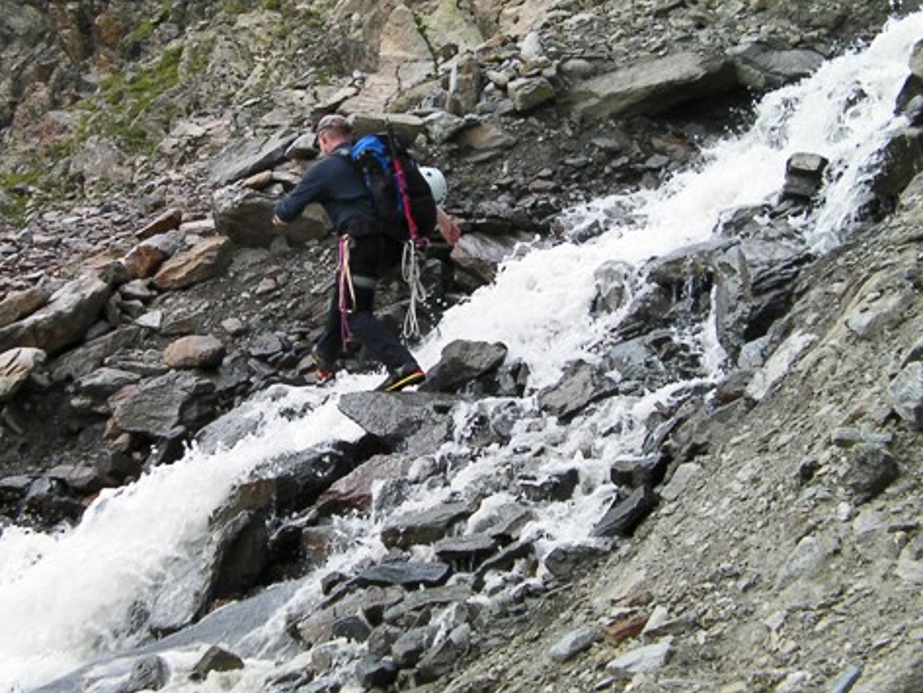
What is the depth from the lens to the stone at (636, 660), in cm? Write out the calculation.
Opposite edges: (608, 671), (673, 650)
Physical span parallel to the image plane ≈ 28.7 cm
Span in pixels = √((673 − 608)² + (671 − 650)²) = 68 px
Focal length ≈ 940 px
Distance from the camera = focal length × physical span / span in pixels = 940 × 28.7 / 68 = 396.7 cm
